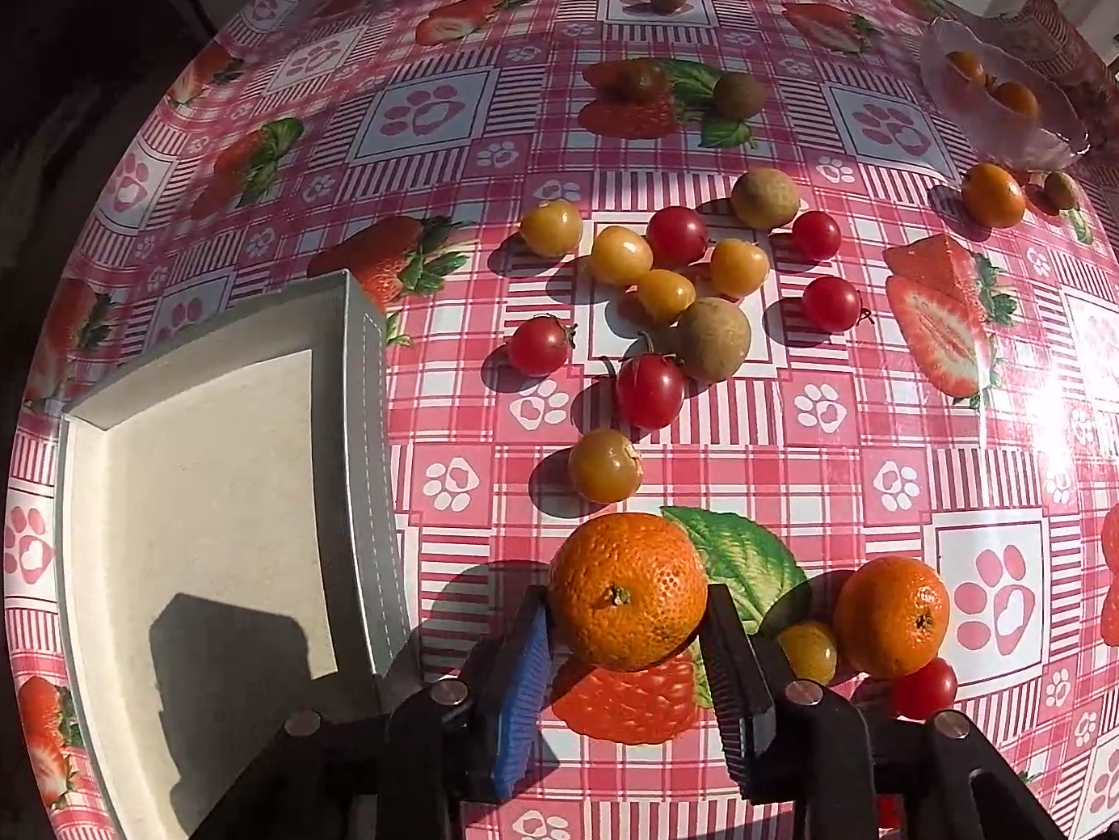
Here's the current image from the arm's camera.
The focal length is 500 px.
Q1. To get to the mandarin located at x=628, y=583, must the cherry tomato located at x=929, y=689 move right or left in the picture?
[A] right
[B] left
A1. [B] left

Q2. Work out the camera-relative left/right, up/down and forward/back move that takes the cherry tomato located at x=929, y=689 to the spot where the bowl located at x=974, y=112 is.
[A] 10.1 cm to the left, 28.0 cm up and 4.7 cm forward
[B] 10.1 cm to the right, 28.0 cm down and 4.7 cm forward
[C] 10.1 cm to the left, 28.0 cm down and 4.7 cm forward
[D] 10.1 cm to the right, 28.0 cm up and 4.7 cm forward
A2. [D] 10.1 cm to the right, 28.0 cm up and 4.7 cm forward

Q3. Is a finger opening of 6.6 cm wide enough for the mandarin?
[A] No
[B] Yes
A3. [B] Yes

